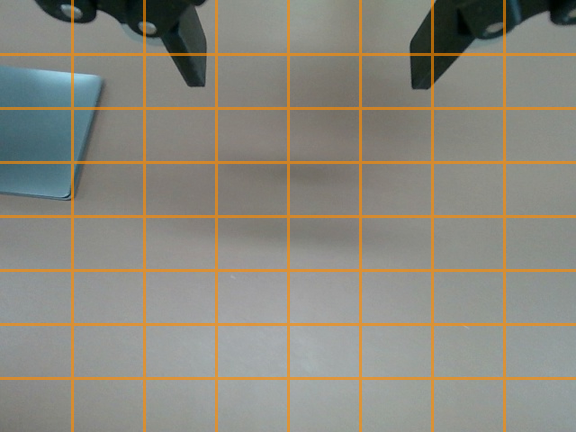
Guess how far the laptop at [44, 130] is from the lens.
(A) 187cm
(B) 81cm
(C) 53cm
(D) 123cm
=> C
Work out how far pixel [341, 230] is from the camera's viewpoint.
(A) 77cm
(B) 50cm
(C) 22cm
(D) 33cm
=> B
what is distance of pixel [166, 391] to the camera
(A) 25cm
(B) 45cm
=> B
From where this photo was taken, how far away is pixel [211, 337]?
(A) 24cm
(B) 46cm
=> B
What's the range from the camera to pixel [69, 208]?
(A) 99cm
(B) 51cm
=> B
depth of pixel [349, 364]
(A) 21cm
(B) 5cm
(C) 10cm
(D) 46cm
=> D
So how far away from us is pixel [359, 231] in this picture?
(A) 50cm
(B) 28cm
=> A
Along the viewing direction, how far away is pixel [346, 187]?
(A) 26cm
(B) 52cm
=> B
